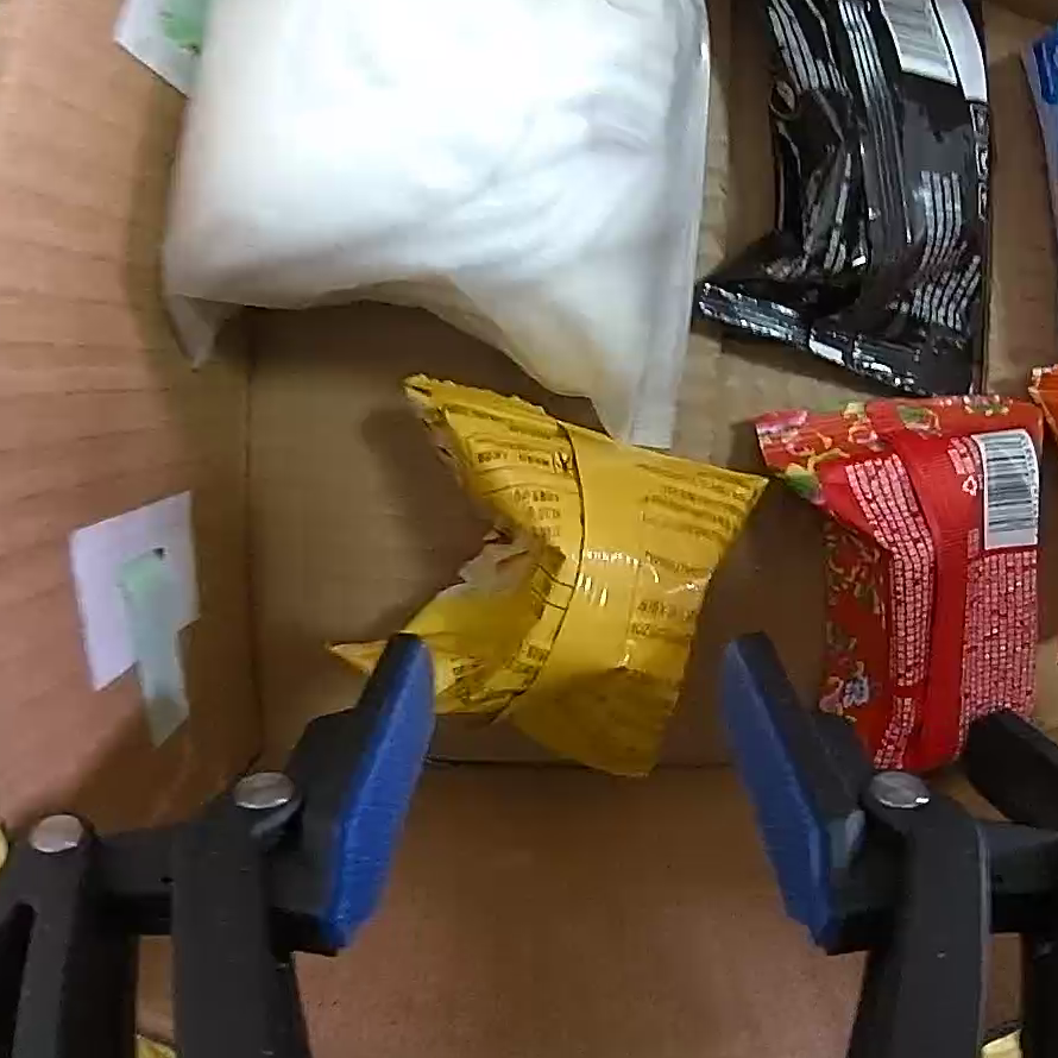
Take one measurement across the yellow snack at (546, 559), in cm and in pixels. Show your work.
True size ≈ 5.8 cm
Edge pixels: (495, 722), (588, 430)
Size in pixels = √((588 - 495)² + (722 - 430)²) = 306 px
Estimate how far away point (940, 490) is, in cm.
14.9
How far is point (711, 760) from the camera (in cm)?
17.8
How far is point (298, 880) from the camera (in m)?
0.064
